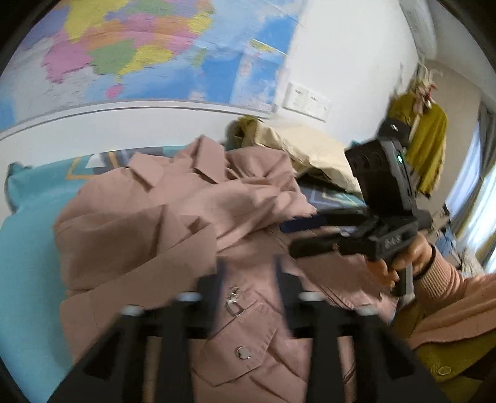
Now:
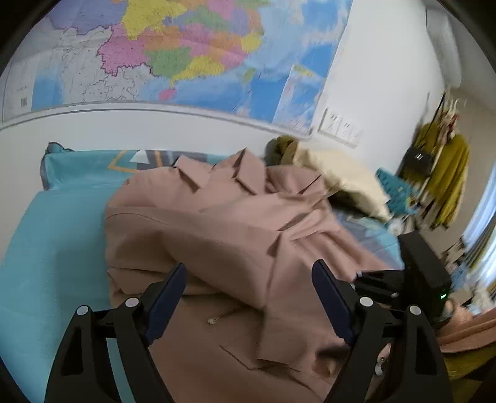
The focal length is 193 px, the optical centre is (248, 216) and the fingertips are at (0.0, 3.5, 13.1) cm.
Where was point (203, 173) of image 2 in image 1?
[157, 169]
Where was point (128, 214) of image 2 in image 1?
[71, 229]
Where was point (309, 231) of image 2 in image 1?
[278, 216]
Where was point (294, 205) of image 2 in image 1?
[259, 190]
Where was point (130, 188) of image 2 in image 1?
[80, 199]
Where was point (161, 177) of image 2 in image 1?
[113, 181]
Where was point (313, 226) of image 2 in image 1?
[282, 210]
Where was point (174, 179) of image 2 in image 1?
[127, 180]
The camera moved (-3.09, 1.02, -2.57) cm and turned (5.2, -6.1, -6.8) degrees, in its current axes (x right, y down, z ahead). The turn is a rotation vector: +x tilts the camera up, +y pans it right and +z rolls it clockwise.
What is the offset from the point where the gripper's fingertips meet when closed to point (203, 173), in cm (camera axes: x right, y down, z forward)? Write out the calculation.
Same point in image 1: (157, 169)
Lens distortion: too large to triangulate
Estimated depth ≈ 35.3 cm
Right of the camera ≈ -8.4 cm
Down from the camera ≈ -8.3 cm
Offset = (right, down, depth) - fingertips = (-8.4, -8.3, 35.3) - (0.0, 3.5, 13.1) = (-8.4, -11.8, 22.2) cm
Would closing now pinch that exact spot? no
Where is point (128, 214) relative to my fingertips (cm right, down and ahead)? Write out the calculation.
Same point in image 1: (71, 229)
Lens distortion: too large to triangulate
Estimated depth ≈ 19.1 cm
Right of the camera ≈ -13.8 cm
Down from the camera ≈ -0.3 cm
Offset = (right, down, depth) - fingertips = (-13.8, -0.3, 19.1) - (0.0, 3.5, 13.1) = (-13.8, -3.8, 6.0) cm
Would closing now pinch that exact spot? no
